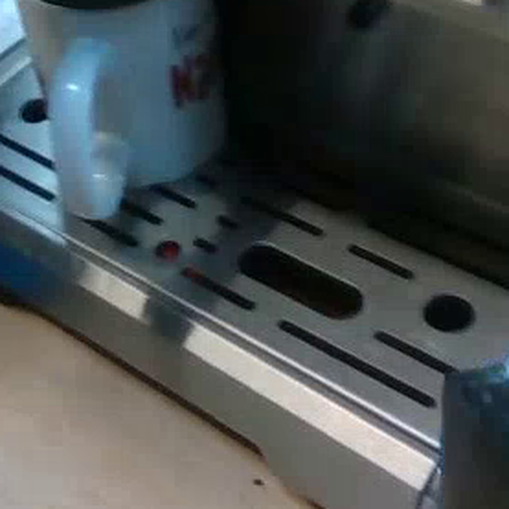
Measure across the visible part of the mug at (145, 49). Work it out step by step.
True span ≈ 7.7 cm
Edges: (35, 74), (216, 34)
Span in pixels = √((216 - 35)² + (74 - 34)²) = 185 px
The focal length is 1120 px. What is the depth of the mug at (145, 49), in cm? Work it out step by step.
Distance from the camera = focal length · true span / span in pixels = 1120 · 7.7 / 185 = 46.6 cm
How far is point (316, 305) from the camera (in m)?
0.44
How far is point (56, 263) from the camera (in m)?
0.47
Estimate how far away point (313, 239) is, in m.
0.46
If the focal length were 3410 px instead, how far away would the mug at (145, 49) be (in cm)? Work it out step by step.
Distance from the camera = focal length · true span / span in pixels = 3410 · 7.7 / 185 = 141.9 cm
